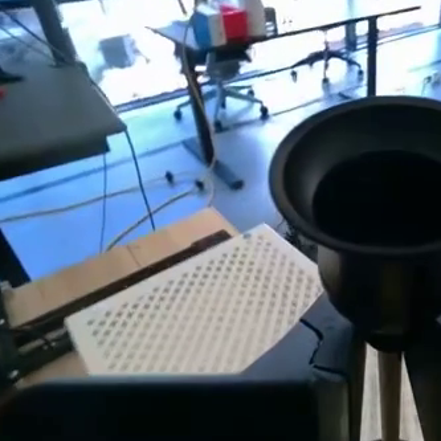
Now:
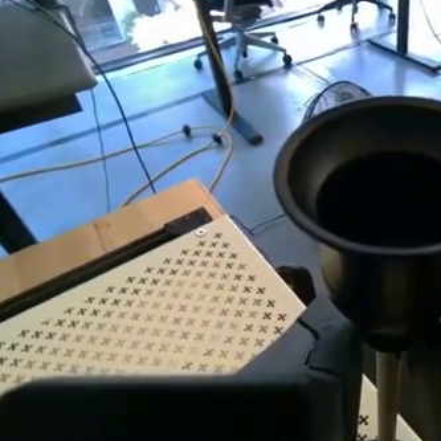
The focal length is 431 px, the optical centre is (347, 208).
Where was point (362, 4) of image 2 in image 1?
[332, 61]
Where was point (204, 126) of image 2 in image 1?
[186, 172]
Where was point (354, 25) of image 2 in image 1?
[325, 80]
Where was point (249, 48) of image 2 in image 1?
[227, 100]
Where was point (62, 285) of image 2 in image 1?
[106, 295]
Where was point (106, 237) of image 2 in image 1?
[139, 256]
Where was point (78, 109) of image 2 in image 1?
[105, 150]
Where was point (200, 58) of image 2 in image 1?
[180, 109]
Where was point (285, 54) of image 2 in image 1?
[262, 106]
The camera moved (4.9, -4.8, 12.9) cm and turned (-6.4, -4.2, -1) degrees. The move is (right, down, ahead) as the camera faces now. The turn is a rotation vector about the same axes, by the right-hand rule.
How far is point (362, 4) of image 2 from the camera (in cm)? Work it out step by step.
Same point in image 1: (332, 61)
Lens distortion: small
With the camera's turn undone = (332, 61) rotated by (6.4, 4.2, 1) degrees = (367, 5)
Parallax in x = 367 - 362 = 5 px, too small to triangulate
Estimated depth ≈ 384.7 cm
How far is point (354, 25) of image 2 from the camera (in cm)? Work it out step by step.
Same point in image 1: (325, 80)
Lens distortion: small
With the camera's turn undone = (325, 80) rotated by (6.4, 4.2, 1) degrees = (359, 26)
Parallax in x = 359 - 354 = 5 px, too small to triangulate
Estimated depth ≈ 356.9 cm
